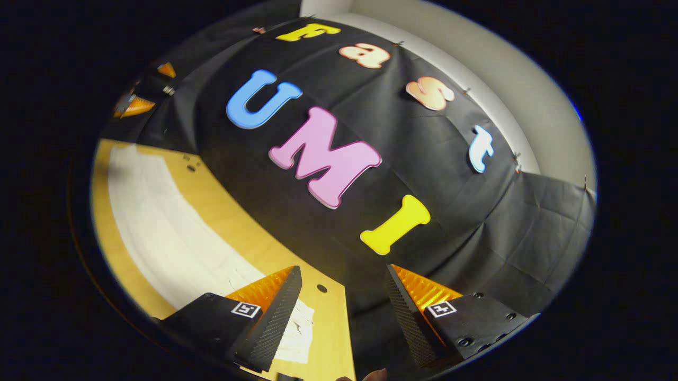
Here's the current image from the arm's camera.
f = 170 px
Prompt: I need the actual distance from the surface at (252, 204) to the surface at (291, 235), not the on-screen one. No need to be exact. Spell it out.
Response: Twenty-five centimetres.

Prompt: What margin of depth does the surface at (291, 235) have over the surface at (434, 191)? No need to be exact. Spell it out.
Response: Ten centimetres.

Prompt: How far is the surface at (320, 264) from me, looking through this camera? No need to be exact. Spell it out.
Response: Seventy-five centimetres.

Prompt: Is the surface at (268, 82) at less than 100 centimetres from the camera? Reply YES or NO.
Response: YES.

Prompt: In this picture, how far from the camera is the surface at (216, 288)? No need to be exact. Spell it out.
Response: Twenty-seven centimetres.

Prompt: what depth is the surface at (252, 204) at
No need to be exact. Spell it out.
Response: Seventy-three centimetres.

Prompt: Has the surface at (300, 76) got more than 30 centimetres of space between it and the camera? Reply YES or NO.
Response: YES.

